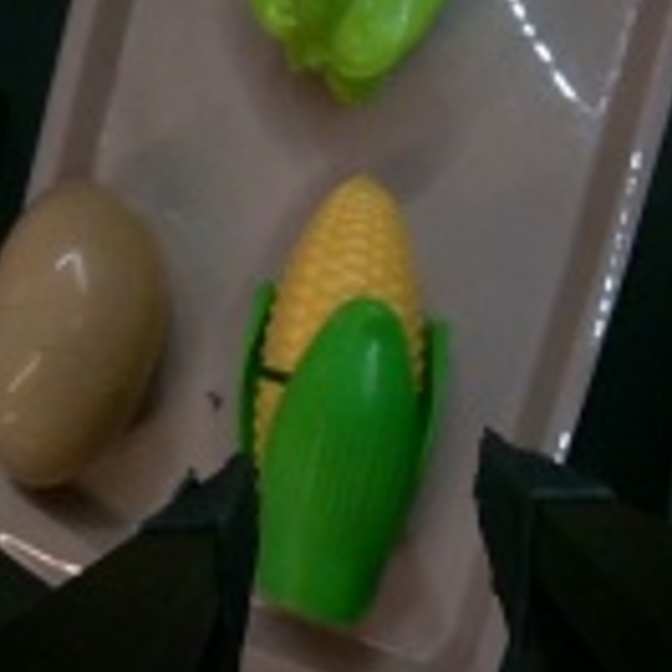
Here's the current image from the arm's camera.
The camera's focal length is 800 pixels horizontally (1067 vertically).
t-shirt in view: No
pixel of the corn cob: (338, 404)
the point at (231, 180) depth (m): 0.25
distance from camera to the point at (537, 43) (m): 0.24
